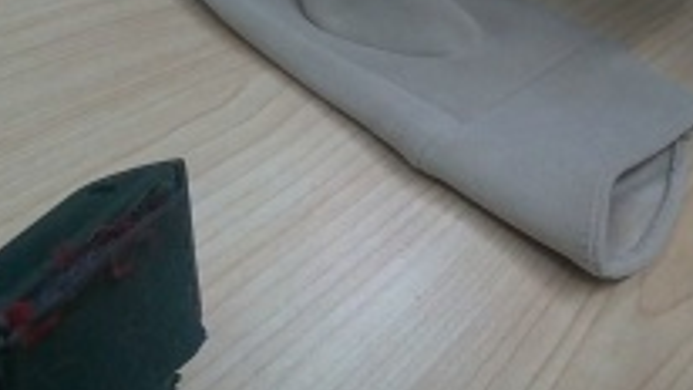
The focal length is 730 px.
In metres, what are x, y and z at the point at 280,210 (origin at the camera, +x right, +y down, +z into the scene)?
(-0.016, 0.004, 0.189)

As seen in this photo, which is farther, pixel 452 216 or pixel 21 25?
pixel 21 25

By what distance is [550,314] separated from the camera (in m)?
0.17

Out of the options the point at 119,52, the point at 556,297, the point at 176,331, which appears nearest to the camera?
the point at 176,331

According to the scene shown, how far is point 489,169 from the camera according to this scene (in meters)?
0.19

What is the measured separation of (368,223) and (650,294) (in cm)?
7.2

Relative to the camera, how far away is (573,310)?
6.54 inches

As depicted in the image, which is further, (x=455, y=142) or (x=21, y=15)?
(x=21, y=15)

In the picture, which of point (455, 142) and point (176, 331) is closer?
point (176, 331)

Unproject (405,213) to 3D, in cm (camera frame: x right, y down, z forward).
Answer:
(1.6, 0.5, 18.8)

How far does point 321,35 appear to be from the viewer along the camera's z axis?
0.787 ft

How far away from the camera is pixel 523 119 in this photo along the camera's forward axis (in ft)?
0.69

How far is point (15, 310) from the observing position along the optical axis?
0.218 feet

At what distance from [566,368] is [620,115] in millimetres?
92

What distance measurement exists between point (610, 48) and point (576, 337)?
0.12 meters

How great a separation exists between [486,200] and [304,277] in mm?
50

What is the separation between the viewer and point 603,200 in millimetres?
178

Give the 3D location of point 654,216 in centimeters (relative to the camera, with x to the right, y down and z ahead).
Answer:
(8.3, 0.6, 18.7)

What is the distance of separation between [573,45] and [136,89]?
0.460 feet

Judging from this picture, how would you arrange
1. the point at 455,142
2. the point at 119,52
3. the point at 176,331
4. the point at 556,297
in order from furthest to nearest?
the point at 119,52
the point at 455,142
the point at 556,297
the point at 176,331

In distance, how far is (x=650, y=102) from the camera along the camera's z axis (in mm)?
218

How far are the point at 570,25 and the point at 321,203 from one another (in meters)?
0.12

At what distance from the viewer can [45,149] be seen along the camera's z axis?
0.669 feet
